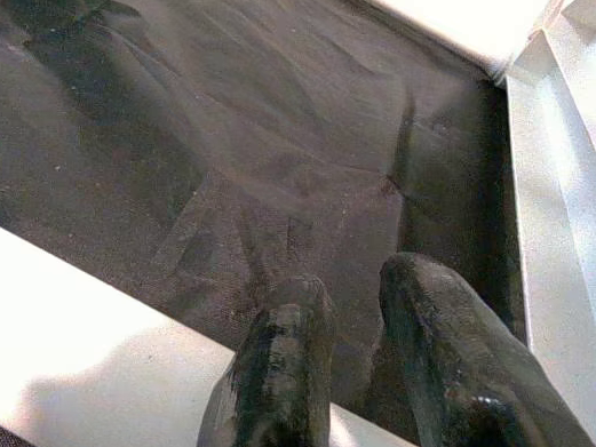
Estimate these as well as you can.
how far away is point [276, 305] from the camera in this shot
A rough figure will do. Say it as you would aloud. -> Eight centimetres
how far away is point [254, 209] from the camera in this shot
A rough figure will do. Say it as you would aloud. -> Seventeen centimetres
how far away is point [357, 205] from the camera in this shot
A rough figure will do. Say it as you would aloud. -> Twenty-one centimetres
